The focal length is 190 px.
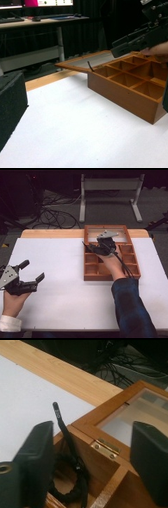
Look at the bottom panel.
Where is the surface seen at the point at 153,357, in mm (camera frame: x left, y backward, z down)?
(-593, -1632, -566)

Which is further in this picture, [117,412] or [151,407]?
[151,407]

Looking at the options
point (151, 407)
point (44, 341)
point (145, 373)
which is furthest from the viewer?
point (145, 373)

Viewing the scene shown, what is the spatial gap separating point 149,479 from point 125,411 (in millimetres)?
160

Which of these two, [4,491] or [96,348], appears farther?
[96,348]

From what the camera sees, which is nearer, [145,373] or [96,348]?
[96,348]

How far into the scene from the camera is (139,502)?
16.7 cm

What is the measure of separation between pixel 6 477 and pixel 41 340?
152.4 centimetres

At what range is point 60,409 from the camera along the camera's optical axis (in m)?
0.273

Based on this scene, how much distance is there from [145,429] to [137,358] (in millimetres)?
2016

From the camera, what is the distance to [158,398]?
0.292 meters

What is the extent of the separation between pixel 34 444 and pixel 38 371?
12.45 inches

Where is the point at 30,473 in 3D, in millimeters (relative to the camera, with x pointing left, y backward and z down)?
(20, -68, 18)

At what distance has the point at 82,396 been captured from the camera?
32.8 cm

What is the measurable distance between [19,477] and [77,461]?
0.121 metres

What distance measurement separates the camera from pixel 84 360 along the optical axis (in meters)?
1.575

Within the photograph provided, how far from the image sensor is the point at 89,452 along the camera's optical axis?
0.568 ft

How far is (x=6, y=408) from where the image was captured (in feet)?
0.856

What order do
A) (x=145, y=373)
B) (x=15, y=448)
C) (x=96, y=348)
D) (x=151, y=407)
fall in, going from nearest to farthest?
(x=15, y=448) → (x=151, y=407) → (x=96, y=348) → (x=145, y=373)

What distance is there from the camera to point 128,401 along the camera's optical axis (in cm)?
25.5

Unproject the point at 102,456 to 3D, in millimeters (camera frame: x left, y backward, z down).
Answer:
(-16, -165, 29)

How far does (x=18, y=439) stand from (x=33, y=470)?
0.556 feet

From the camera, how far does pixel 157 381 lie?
1.658m
